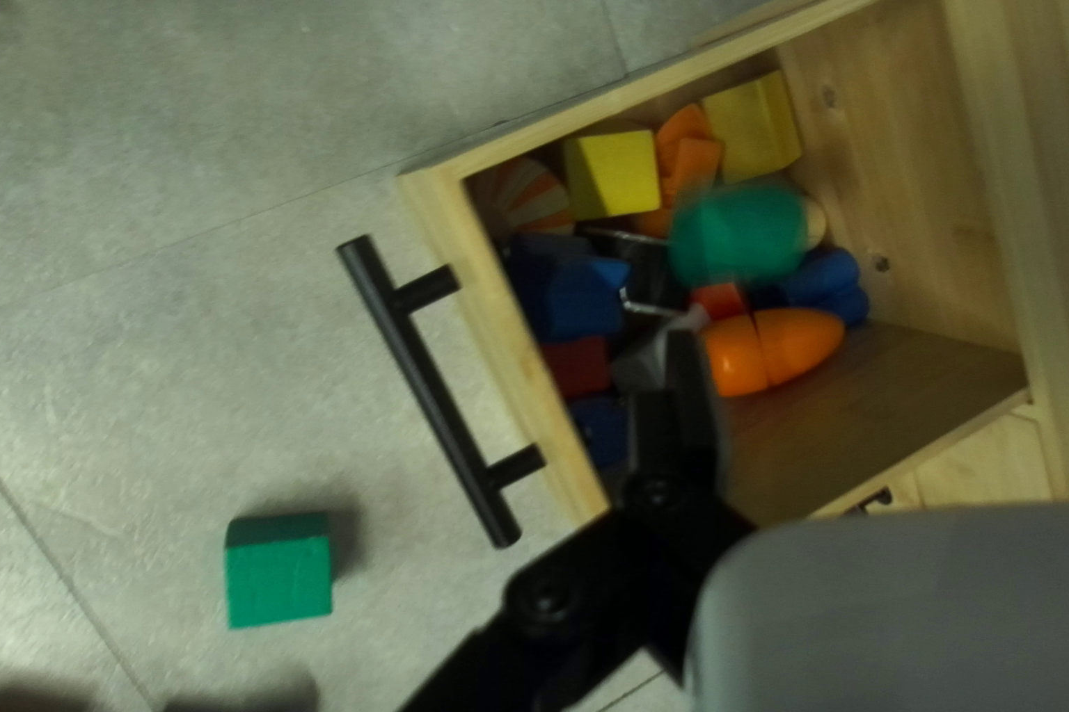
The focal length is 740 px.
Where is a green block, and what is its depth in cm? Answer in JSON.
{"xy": [279, 564], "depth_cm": 30.6}
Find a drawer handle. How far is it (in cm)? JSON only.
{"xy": [390, 301], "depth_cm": 25.6}
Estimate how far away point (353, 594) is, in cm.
34.7
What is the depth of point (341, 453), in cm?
33.4
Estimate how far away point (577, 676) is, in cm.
9.6
